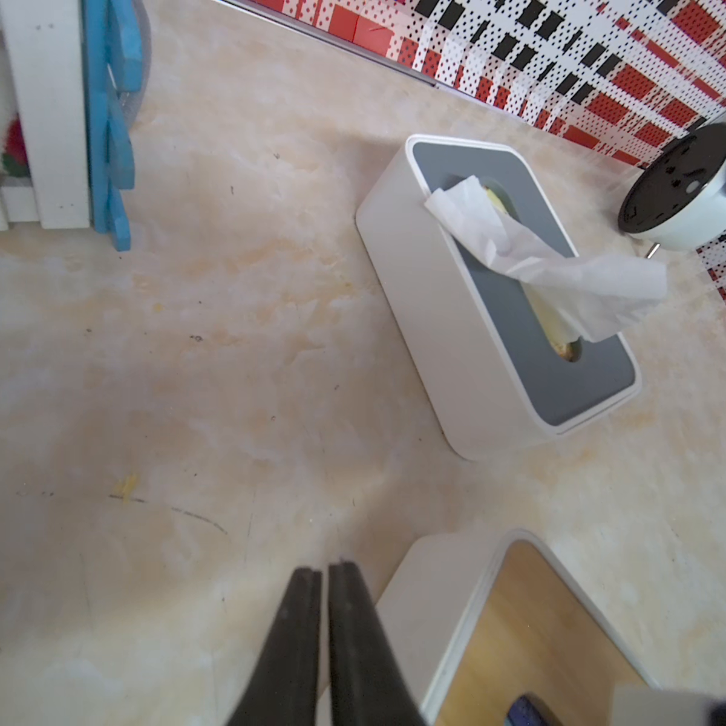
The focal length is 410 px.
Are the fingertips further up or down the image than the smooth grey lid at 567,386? In the image, the fingertips appear further down.
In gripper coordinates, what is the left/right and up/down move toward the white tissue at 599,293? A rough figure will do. The gripper should go 13cm right and 3cm up.
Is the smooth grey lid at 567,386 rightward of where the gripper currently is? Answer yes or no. yes
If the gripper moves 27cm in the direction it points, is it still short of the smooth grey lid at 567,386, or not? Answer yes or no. no
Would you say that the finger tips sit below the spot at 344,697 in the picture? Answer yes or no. No.
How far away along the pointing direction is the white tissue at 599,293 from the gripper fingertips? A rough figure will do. The white tissue at 599,293 is 12cm ahead.
